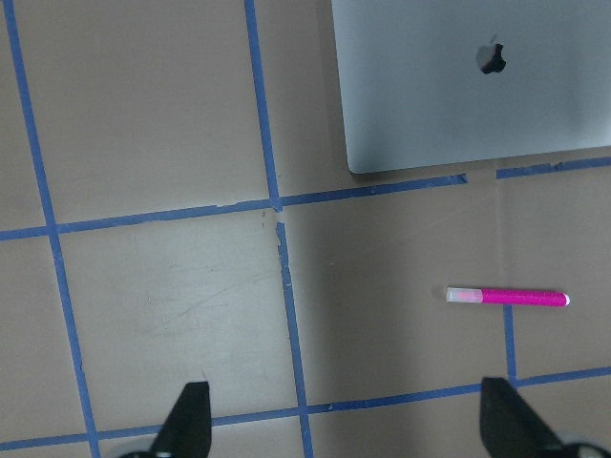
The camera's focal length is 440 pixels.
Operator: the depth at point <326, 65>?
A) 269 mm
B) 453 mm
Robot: B) 453 mm
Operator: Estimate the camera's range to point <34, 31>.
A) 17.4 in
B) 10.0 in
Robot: A) 17.4 in
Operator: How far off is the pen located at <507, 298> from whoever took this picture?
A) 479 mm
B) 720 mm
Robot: A) 479 mm
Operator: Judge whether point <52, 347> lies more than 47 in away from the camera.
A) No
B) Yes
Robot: A) No
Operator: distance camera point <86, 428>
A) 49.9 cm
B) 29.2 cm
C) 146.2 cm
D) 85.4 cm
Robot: A) 49.9 cm
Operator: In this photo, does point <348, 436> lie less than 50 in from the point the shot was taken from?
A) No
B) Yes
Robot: B) Yes
